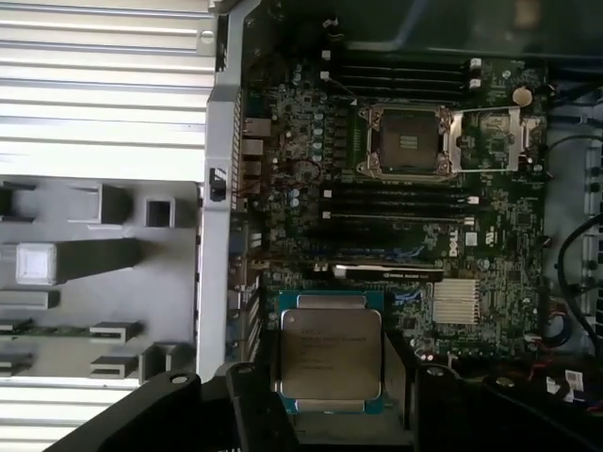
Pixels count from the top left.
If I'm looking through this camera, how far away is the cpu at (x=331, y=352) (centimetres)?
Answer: about 15.7 centimetres
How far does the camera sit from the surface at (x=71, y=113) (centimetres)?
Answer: about 39.0 centimetres
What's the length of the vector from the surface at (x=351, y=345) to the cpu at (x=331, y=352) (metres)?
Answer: about 0.009 metres
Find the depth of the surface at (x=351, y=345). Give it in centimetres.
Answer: about 15.7 centimetres
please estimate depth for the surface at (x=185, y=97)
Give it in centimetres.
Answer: about 39.1 centimetres
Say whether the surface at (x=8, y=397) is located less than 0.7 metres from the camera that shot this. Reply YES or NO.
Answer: YES
